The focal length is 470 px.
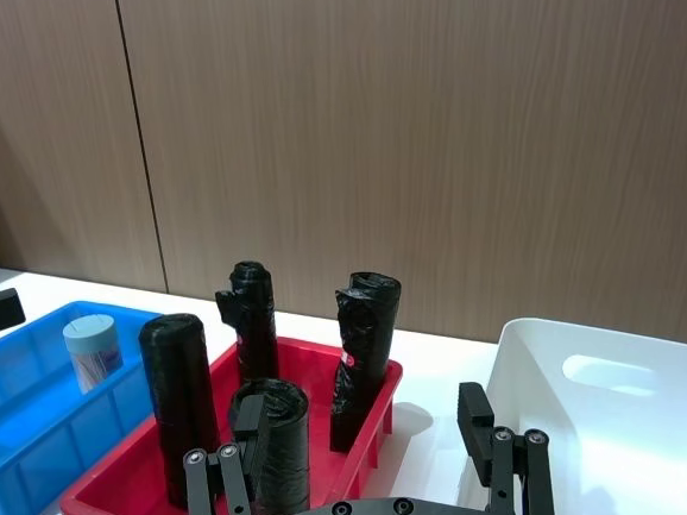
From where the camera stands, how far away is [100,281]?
2.620ft

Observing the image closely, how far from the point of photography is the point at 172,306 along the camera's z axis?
2.367ft

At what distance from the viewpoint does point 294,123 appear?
0.593 m

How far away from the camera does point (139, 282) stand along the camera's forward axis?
2.526ft

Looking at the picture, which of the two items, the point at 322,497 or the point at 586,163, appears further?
the point at 586,163

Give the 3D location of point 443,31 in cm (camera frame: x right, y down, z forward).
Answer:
(10.9, -24.5, 50.1)

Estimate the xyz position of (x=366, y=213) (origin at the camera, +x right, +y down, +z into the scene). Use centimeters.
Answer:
(3.0, -5.7, 60.5)

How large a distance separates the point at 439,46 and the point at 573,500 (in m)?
0.460

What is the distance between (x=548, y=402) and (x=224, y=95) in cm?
52.5

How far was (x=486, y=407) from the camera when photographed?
14.7 centimetres

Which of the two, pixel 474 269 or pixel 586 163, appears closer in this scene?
pixel 586 163

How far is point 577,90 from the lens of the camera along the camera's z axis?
0.481 metres

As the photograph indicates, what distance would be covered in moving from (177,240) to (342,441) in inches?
16.99

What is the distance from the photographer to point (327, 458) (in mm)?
426

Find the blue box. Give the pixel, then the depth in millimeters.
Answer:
(21, 427), 477 millimeters

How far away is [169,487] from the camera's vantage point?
14.78 inches

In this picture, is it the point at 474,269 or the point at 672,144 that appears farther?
the point at 474,269

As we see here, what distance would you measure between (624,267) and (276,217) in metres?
0.437
